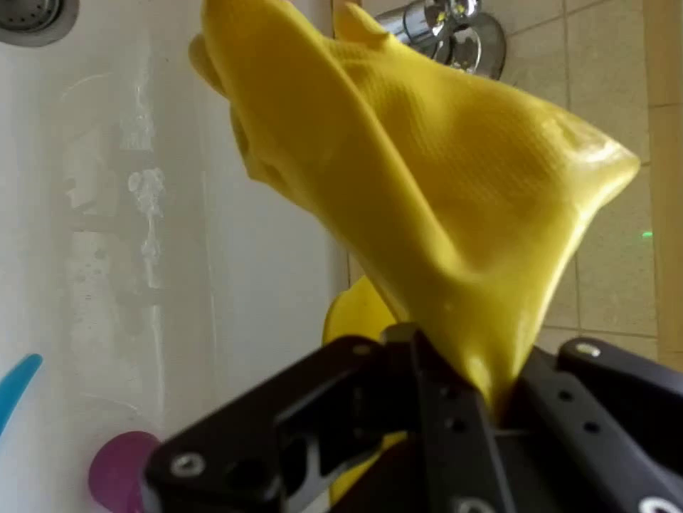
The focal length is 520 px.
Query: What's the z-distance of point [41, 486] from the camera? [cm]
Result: The camera is 48.6 centimetres from point [41, 486].
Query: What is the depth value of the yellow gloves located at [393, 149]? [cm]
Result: It's 11.6 centimetres away.
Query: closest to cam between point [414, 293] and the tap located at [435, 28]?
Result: Point [414, 293], by the look of it.
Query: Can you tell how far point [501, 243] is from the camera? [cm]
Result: I'd estimate 11.5 centimetres.
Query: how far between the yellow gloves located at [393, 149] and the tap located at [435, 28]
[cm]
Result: About 25.6 centimetres, straight-line.
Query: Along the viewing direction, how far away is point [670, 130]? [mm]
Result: Somewhere near 328 millimetres.
